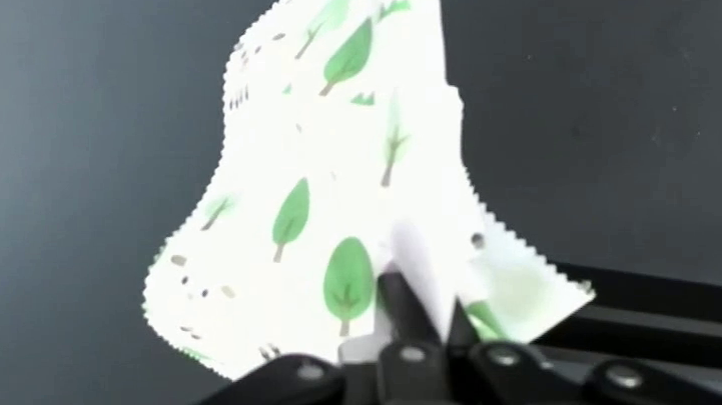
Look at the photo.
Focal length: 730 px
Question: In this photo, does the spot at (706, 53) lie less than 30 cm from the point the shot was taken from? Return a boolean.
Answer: false

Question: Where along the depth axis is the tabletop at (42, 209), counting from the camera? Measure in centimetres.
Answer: 40.6

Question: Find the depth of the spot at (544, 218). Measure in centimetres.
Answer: 44.7

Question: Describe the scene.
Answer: A black gripper at the bottom of the view is pinching a white cloth with zigzag edges, printed with green trees. The cloth hangs over a plain dark grey surface. A black strip or edge runs along the lower right.

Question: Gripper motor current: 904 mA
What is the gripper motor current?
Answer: The gripper motor current is 904 mA.

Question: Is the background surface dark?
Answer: Yes, it's dark grey

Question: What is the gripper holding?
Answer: A white cloth with green trees

